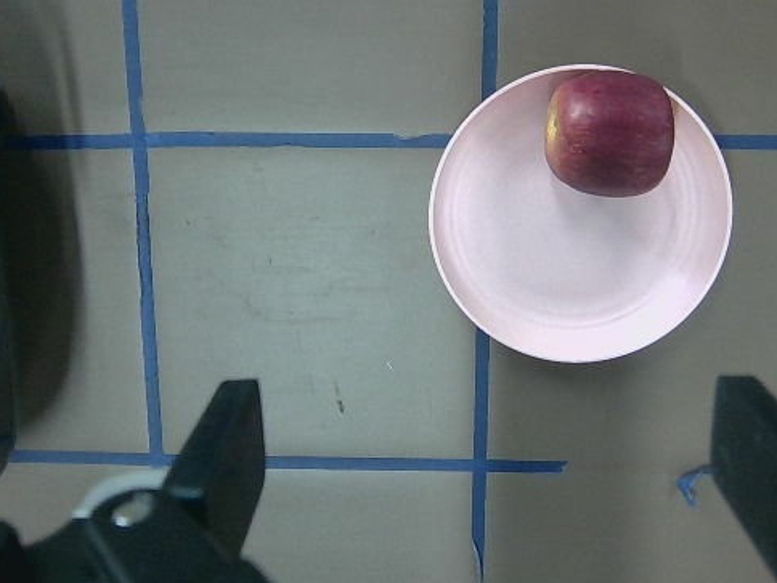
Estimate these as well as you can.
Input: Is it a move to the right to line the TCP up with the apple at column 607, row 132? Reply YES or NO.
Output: YES
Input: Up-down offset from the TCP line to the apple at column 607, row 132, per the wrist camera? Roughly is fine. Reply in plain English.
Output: In tool coordinates, the vertical delta from the gripper's pointing axis to the apple at column 607, row 132 is 3 cm up.
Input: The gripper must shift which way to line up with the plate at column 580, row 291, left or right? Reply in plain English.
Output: Aligning the TCP with the plate at column 580, row 291 requires a shift to the right.
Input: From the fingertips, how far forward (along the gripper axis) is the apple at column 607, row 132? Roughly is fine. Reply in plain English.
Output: The fingertips would come level with the apple at column 607, row 132 after a forward move of 28 cm.
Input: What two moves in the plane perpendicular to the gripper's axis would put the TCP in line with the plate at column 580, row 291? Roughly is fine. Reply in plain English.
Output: Aligning the claw with the plate at column 580, row 291 in the end effector's frame takes 8 cm right and 9 cm down.
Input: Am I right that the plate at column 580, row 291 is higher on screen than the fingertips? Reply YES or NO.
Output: YES.
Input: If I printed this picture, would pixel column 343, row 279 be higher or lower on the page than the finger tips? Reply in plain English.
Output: In the picture, pixel column 343, row 279 appears higher than the finger tips.
